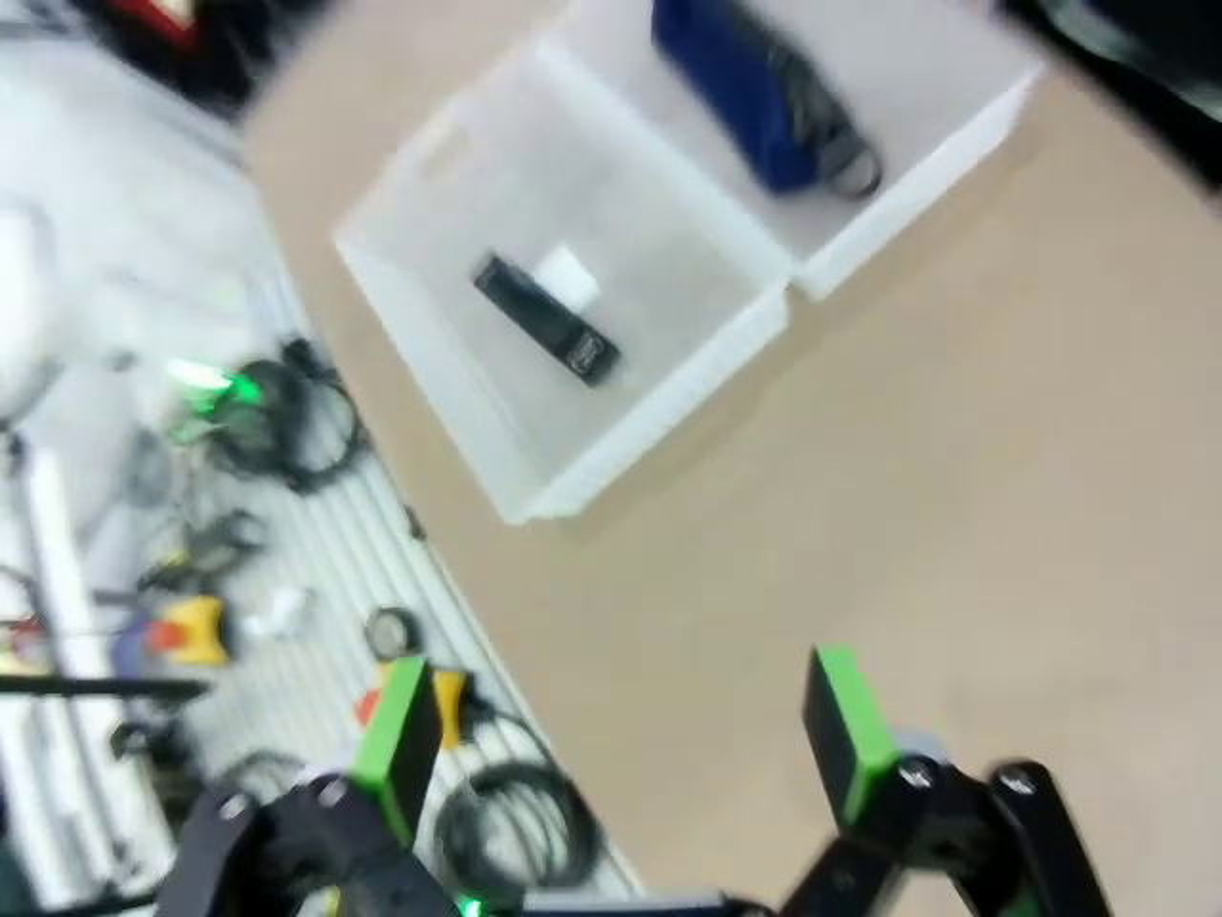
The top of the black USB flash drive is 4.6 cm above the table.
